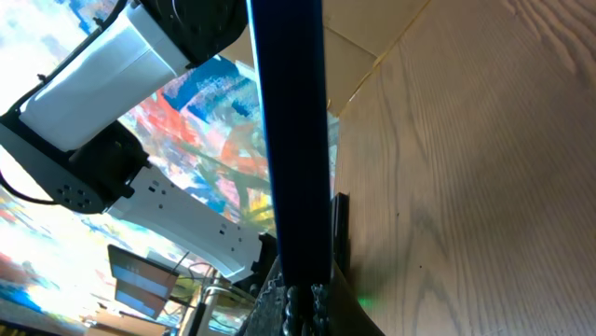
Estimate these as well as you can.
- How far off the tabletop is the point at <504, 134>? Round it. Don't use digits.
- Zero centimetres.
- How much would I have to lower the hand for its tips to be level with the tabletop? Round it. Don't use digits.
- Twenty-three centimetres.
